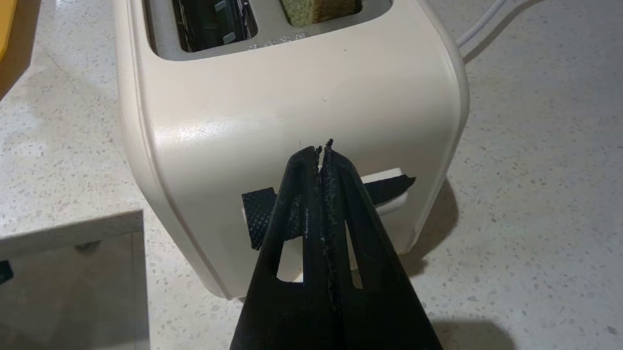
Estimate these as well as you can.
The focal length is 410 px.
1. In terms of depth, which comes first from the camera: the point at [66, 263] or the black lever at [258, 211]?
The black lever at [258, 211]
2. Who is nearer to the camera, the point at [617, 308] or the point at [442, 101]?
The point at [442, 101]
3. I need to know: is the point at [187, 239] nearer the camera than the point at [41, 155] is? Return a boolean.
True
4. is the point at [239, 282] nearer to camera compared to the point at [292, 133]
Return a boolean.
False
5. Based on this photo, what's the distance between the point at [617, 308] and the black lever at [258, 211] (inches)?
10.0 in
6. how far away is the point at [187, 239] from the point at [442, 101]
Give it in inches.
4.3 in
